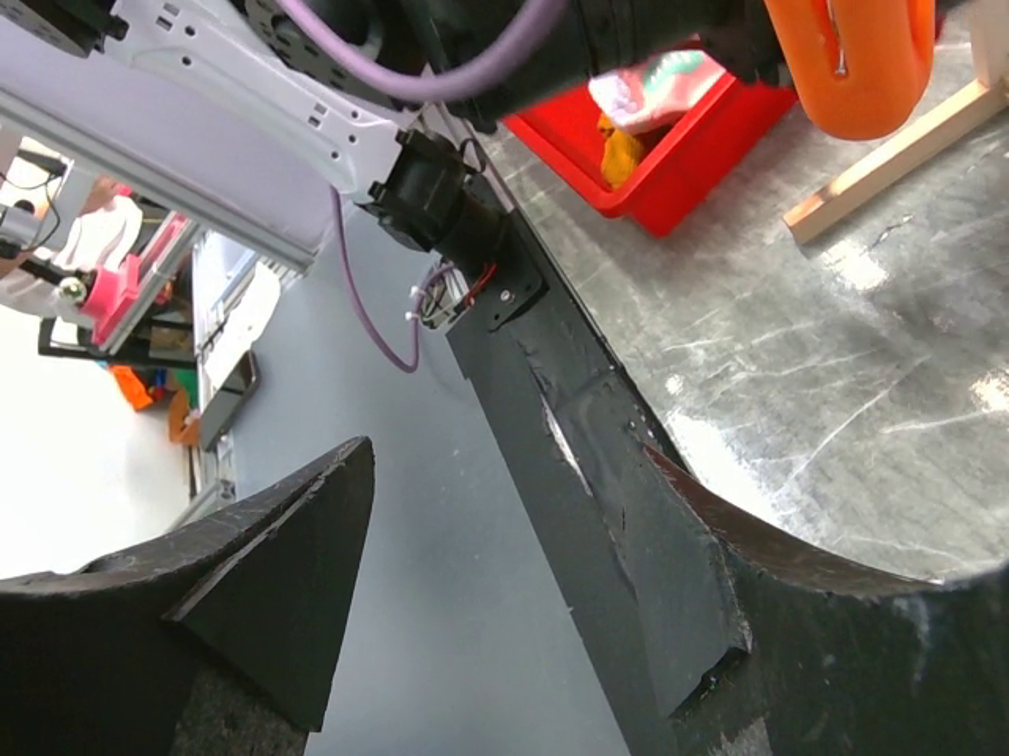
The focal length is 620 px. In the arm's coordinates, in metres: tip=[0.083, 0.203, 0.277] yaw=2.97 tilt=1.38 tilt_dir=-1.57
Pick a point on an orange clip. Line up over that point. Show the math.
Orange clip: at (856, 54)
Going straight down, the gripper lands at: (832, 570)
Offset right in the image ≈ 0.091 m
Offset up in the image ≈ 0.152 m
Image right, in the arm's axes = (cos(yaw), sin(yaw)) = (cos(2.97), sin(2.97)) = (-0.985, 0.171)
Image up, in the arm's axes = (-sin(yaw), cos(yaw)) = (-0.171, -0.985)
Move = offset right × image right + offset up × image up = 0.091 × (-0.985, 0.171) + 0.152 × (-0.171, -0.985) = (-0.116, -0.134) m
Goal = tip + move = (0.083, 0.203) + (-0.116, -0.134) = (-0.033, 0.069) m
Length of the move = √((-0.116)² + (-0.134)²) = 0.177 m
Lined up before the move (within 0.02 m)? 0.177 ≥ 0.02, so no
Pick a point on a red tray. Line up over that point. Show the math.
Red tray: at (730, 118)
Going straight down, the gripper lands at: (832, 570)
Offset right in the image ≈ 0.007 m (measured in the arm's xy plane; from this camera angle, the point appears left of the landing spot)
Offset up in the image ≈ 0.293 m
Image right, in the arm's axes = (cos(yaw), sin(yaw)) = (cos(2.97), sin(2.97)) = (-0.985, 0.171)
Image up, in the arm's axes = (-sin(yaw), cos(yaw)) = (-0.171, -0.985)
Move = offset right × image right + offset up × image up = 0.007 × (-0.985, 0.171) + 0.293 × (-0.171, -0.985) = (-0.057, -0.287) m
Goal = tip + move = (0.083, 0.203) + (-0.057, -0.287) = (0.026, -0.084) m
Length of the move = √((-0.057)² + (-0.287)²) = 0.293 m
Lined up before the move (within 0.02 m)? 0.293 ≥ 0.02, so no
